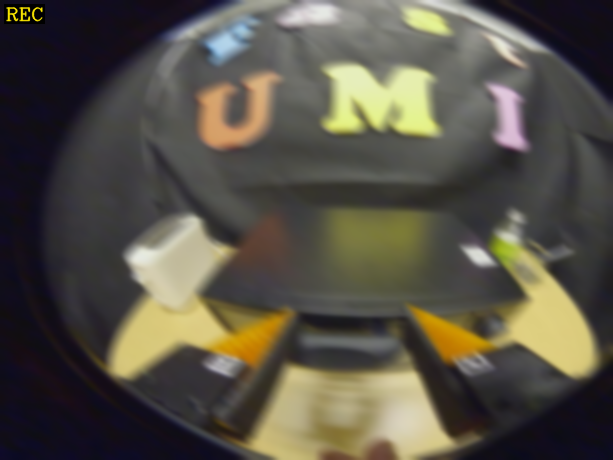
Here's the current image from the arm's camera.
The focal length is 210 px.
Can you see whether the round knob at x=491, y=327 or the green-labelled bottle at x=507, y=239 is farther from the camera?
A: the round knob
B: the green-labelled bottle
B
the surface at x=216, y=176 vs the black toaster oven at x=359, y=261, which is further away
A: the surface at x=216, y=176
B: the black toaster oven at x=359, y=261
A
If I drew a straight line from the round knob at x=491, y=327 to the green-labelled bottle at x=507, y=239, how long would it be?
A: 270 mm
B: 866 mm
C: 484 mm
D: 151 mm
A
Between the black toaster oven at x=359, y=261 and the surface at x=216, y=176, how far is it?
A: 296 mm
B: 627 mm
B
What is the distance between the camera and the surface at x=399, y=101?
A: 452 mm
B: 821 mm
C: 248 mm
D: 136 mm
A
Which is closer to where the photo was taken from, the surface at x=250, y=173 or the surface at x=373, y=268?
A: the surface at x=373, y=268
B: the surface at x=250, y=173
A
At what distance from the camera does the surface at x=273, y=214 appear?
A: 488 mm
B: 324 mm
B
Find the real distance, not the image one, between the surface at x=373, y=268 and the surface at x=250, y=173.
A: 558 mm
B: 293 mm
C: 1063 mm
A
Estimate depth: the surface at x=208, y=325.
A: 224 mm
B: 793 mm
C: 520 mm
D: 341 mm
D
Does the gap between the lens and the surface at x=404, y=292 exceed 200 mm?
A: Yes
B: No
B
